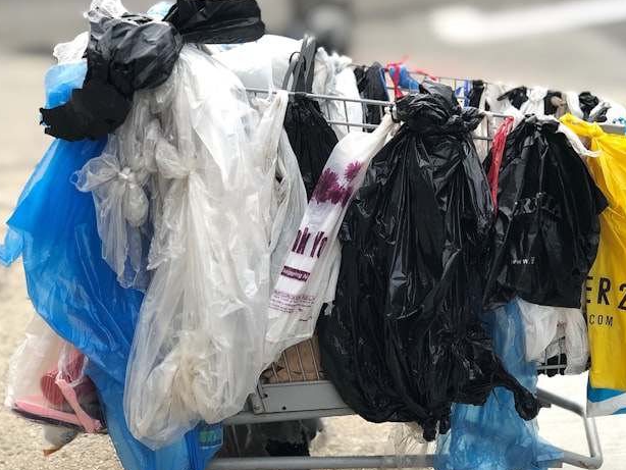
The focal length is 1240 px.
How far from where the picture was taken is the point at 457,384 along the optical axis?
127 inches

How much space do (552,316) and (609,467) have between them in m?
0.88

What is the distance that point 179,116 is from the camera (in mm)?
3182

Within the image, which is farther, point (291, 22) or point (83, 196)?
point (291, 22)

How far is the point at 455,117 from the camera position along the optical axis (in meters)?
3.21

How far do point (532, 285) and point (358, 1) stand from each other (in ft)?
30.8

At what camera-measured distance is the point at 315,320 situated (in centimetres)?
326

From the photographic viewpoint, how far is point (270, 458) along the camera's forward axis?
3.50m

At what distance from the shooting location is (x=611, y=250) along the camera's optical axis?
10.6ft

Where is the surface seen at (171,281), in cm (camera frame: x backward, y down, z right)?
(-319, 12, -36)

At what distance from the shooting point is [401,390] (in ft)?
10.6

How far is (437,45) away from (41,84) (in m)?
3.32

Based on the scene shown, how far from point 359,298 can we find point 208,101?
642 millimetres

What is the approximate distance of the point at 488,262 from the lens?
3222 mm

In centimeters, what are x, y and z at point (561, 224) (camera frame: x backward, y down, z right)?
(-321, -3, 65)

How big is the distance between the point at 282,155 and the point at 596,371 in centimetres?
102

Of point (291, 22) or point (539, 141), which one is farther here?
point (291, 22)

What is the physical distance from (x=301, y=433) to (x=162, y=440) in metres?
0.73

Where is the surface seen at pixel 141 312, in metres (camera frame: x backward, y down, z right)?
(-3.23, 0.20, -0.44)

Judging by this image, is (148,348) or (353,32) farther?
(353,32)

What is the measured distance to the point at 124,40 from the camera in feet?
10.2
